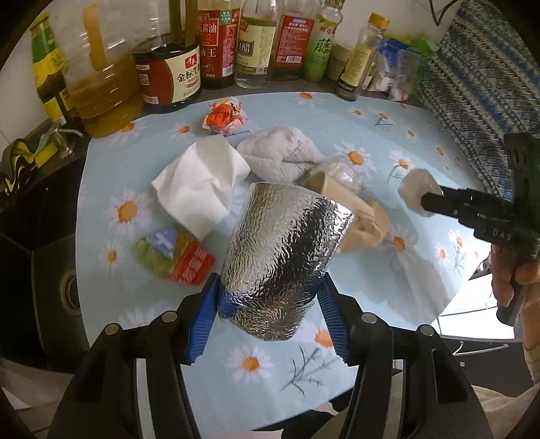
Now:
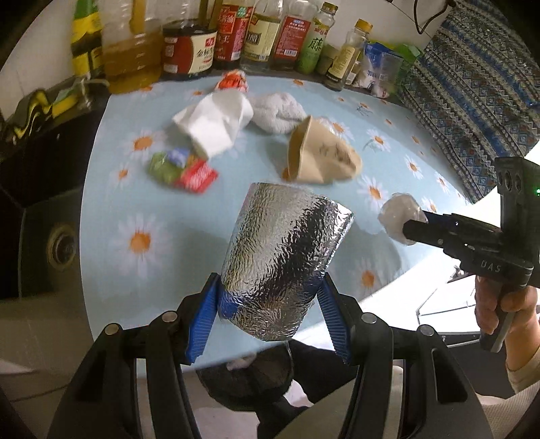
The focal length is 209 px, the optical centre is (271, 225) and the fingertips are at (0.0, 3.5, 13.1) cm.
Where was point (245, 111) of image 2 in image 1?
[238, 170]
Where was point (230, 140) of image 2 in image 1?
[225, 208]
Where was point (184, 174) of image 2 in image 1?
[173, 269]
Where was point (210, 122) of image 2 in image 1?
[197, 190]
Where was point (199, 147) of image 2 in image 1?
[187, 230]
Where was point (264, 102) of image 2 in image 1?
[264, 149]
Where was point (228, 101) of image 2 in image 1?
[216, 155]
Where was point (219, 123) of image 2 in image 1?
[208, 190]
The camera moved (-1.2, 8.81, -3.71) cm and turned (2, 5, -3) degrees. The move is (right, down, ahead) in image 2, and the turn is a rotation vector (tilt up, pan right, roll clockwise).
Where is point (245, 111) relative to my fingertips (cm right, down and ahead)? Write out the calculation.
In image 1: (238, 170)
Lens distortion: too large to triangulate
Estimated depth ~ 21.7 cm
Right of the camera ~ -3.0 cm
Down from the camera ~ -13.3 cm
From the fingertips = (right, down, depth) - fingertips = (-3.0, -13.3, 21.7) - (0.0, 3.5, 13.1) = (-3.0, -16.8, 8.6) cm
Is that point where the fingertips would close? no
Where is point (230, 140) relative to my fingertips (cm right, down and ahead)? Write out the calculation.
In image 1: (225, 208)
Lens distortion: too large to triangulate
Estimated depth ~ 23.1 cm
Right of the camera ~ -4.8 cm
Down from the camera ~ -10.2 cm
From the fingertips = (right, down, depth) - fingertips = (-4.8, -10.2, 23.1) - (0.0, 3.5, 13.1) = (-4.8, -13.7, 10.0) cm
Is that point where the fingertips would close? no
